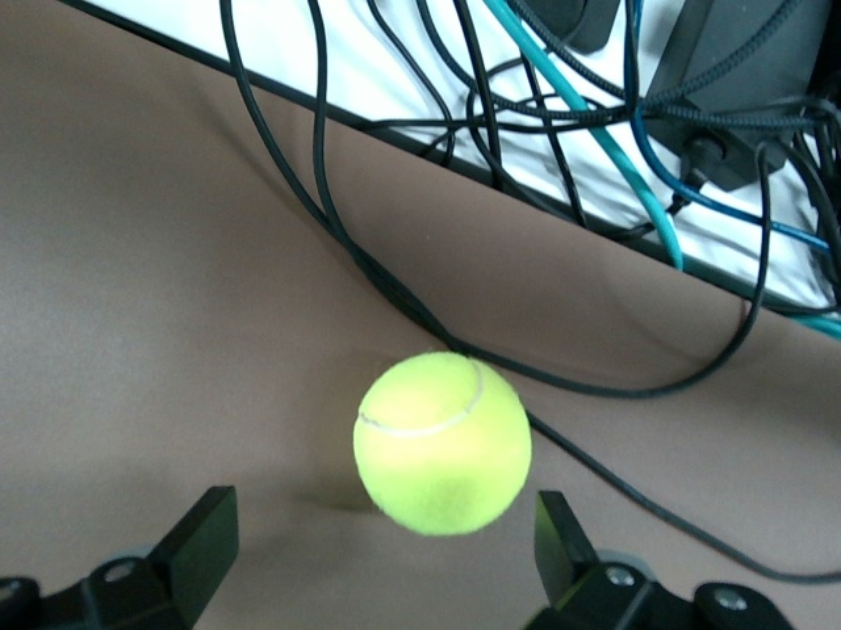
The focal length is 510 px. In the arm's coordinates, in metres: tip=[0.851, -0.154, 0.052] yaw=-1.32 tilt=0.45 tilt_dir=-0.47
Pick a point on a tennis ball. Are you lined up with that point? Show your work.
Tennis ball: at (442, 436)
Spot straight below the gripper: (390, 501)
Gap right in the image ≈ 0.012 m
Gap up in the image ≈ 0.021 m
Image right, in the arm's axes = (cos(yaw), sin(yaw)) = (cos(-1.32), sin(-1.32)) = (0.248, -0.969)
Image up, in the arm's axes = (-sin(yaw), cos(yaw)) = (0.969, 0.248)
Move = gap right × image right + gap up × image up = 0.012 × (0.248, -0.969) + 0.021 × (0.969, 0.248) = (0.023, -0.006) m
Goal = tip + move = (0.851, -0.154) + (0.023, -0.006) = (0.874, -0.160) m
Length of the move = √(0.023² + (-0.006)²) = 0.024 m
Lined up (within 0.02 m)? 0.024 ≥ 0.02, so no
